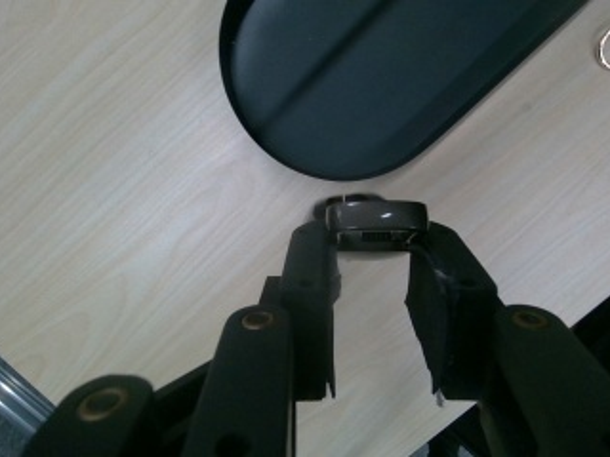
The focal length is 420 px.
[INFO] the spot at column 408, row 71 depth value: 0.272 metres
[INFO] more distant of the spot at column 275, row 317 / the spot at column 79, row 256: the spot at column 79, row 256
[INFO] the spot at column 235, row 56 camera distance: 0.275 metres
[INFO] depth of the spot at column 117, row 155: 0.291 metres
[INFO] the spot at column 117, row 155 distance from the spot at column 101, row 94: 0.041 metres
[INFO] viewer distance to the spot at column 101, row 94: 0.285 metres
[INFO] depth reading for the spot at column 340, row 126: 0.280 metres
